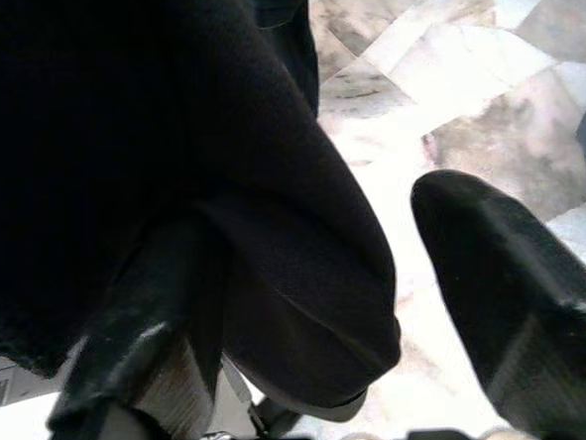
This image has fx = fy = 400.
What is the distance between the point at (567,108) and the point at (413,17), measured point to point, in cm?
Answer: 45.5 cm.
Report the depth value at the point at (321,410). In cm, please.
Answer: 15.3 cm.
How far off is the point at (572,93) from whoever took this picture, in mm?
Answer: 809 mm.
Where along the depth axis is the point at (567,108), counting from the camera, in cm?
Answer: 79.6 cm.
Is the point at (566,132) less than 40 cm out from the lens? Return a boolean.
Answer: False
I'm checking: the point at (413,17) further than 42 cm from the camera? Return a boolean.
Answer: True
